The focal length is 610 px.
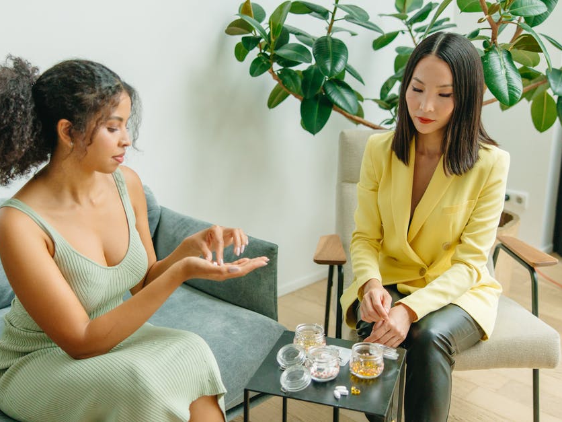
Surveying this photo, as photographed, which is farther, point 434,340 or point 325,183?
point 325,183

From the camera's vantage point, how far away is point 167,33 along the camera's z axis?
2.31 metres

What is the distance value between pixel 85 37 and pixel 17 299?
104 centimetres

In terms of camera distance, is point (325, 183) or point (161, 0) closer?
point (161, 0)

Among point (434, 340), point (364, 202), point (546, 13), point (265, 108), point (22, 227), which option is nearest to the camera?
point (22, 227)

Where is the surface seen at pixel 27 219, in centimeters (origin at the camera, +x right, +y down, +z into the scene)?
(-55, 2, 128)

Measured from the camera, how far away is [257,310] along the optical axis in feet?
6.25

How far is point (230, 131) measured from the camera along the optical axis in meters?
2.66

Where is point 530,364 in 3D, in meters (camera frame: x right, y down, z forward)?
(0.69, 0.43, 1.76)

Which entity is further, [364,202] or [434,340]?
[364,202]

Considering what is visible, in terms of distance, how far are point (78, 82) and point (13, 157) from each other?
0.71ft

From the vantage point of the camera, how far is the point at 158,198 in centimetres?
245

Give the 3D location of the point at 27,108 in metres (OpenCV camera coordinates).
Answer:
(-0.55, -0.22, 1.29)

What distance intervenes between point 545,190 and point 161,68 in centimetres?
238

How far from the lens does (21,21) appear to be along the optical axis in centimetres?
192

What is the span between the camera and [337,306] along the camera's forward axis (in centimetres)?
191

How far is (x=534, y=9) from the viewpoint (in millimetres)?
2176

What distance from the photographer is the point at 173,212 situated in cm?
215

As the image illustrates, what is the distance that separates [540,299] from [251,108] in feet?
5.68

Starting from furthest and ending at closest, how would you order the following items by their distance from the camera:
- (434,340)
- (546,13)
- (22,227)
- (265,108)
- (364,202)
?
1. (265,108)
2. (546,13)
3. (364,202)
4. (434,340)
5. (22,227)

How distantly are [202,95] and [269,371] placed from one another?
4.70 ft

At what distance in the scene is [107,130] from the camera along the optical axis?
4.33 feet

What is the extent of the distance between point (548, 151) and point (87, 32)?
2.62 metres
